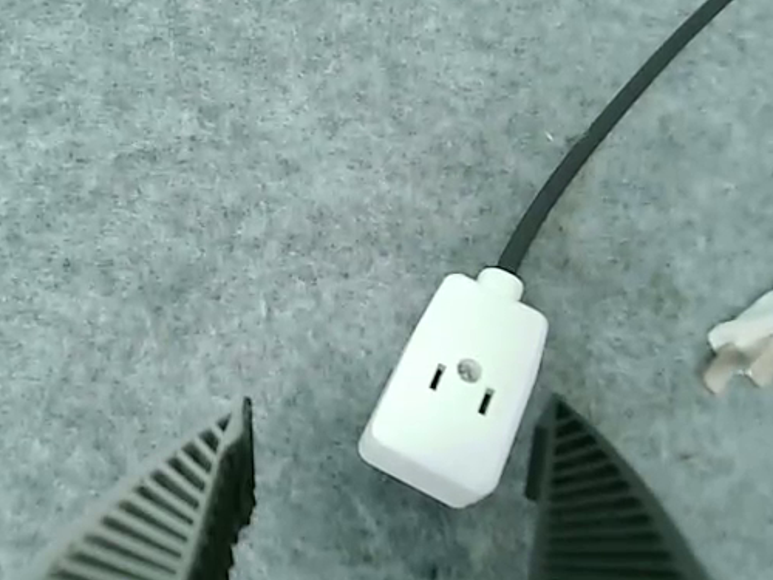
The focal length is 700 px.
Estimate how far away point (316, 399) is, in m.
0.174
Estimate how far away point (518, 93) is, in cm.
20.8
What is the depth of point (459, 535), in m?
0.165
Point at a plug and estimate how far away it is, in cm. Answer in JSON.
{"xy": [441, 432], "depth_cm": 14.9}
